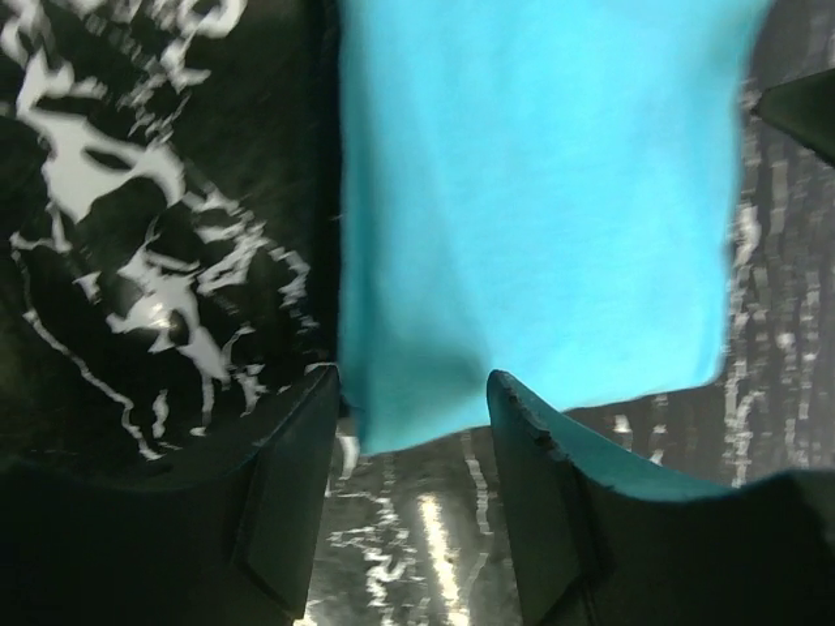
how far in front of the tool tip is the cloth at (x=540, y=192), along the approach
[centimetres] Ignoring sideways offset, the cloth is ahead of the fingertips along the gripper's axis by 6.3 cm.
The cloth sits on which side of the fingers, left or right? With the gripper as reference, the cloth sits to the right.
